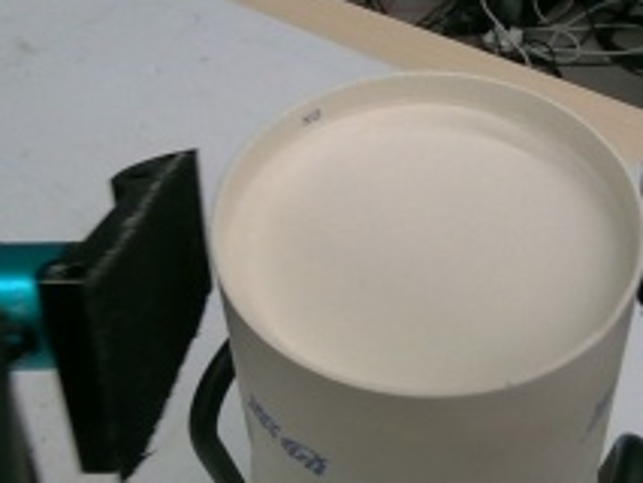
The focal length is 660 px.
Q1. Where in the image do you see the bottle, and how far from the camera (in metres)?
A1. not visible

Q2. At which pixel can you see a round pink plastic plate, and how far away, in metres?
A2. round pink plastic plate not found

